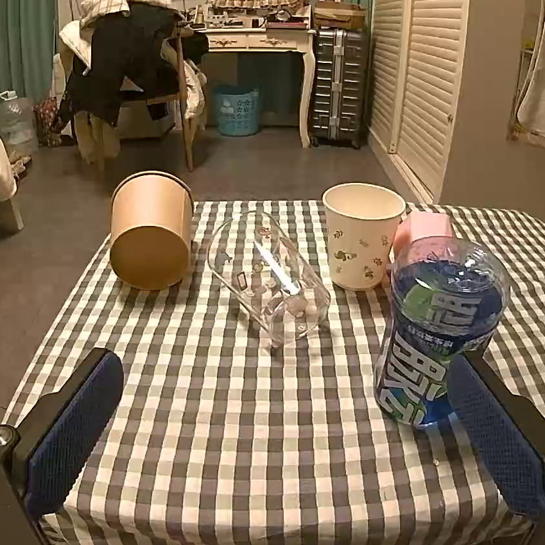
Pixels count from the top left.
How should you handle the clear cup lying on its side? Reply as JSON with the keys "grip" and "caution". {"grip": "close gently around its sides", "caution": "avoid squeezing hard, and keep it from rolling"}
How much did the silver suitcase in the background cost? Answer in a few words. Can't tell from the photo.
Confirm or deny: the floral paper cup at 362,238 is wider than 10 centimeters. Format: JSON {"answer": false}
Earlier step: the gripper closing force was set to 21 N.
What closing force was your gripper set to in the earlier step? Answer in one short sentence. The closing force was set to 21 N.
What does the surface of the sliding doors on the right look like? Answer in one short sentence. They have horizontal louvred slats.
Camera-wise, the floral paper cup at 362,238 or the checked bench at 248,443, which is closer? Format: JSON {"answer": "checked bench"}
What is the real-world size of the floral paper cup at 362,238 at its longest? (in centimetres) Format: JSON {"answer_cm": 9.8}
